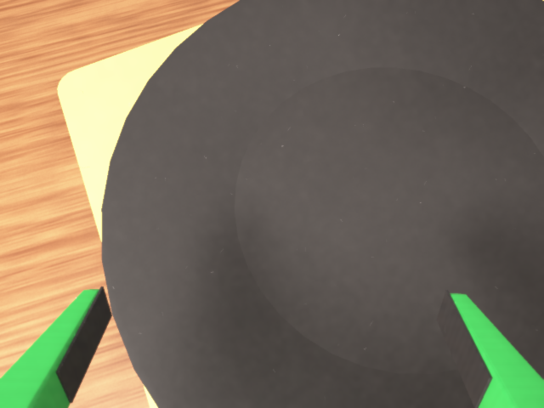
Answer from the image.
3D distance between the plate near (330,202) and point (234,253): 50 mm
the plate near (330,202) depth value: 186 mm
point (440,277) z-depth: 172 mm
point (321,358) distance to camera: 161 mm
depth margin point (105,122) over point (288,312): 42 mm
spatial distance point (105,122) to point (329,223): 128 mm
